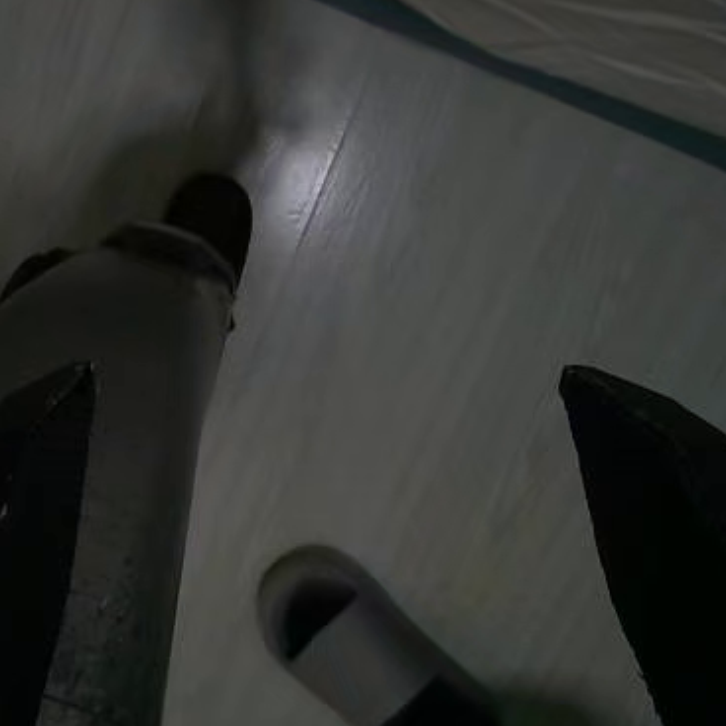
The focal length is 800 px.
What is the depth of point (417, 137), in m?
0.590
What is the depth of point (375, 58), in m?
0.576
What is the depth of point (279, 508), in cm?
67.3
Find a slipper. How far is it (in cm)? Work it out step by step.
Position in the image: (356, 638)
Endpoints: (339, 715), (421, 630)
Size in pixels = sqrt((421 - 339)^2 + (715 - 630)^2) = 118 px
Physical size ≈ 10.3 cm
Distance = focal length * physical size / size in pixels = 800 * 10.3 / 118 = 69.8 cm
